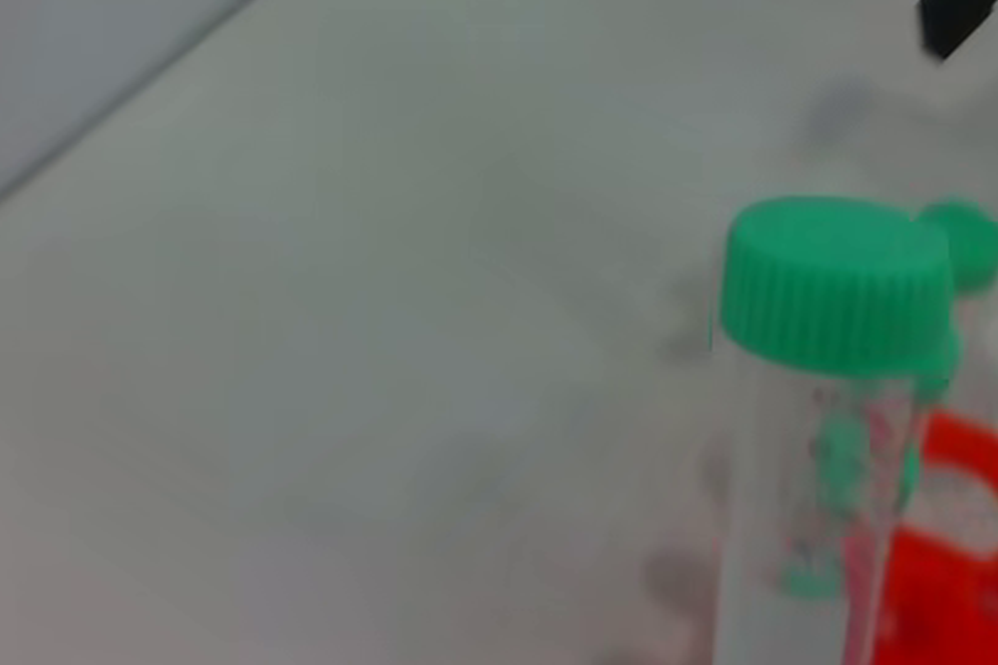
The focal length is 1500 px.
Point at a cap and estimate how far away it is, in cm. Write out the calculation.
Pixel: (979, 242)
Edge pixels: (951, 201), (994, 284)
Size in the image = √((994 − 951)² + (284 − 201)²) = 93 px
True size ≈ 2.2 cm
Distance = focal length × true size ÷ size in the image = 1500 × 2.2 ÷ 93 = 35.5 cm
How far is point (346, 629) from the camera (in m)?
0.404
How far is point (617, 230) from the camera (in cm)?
52.6
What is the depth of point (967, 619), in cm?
35.2
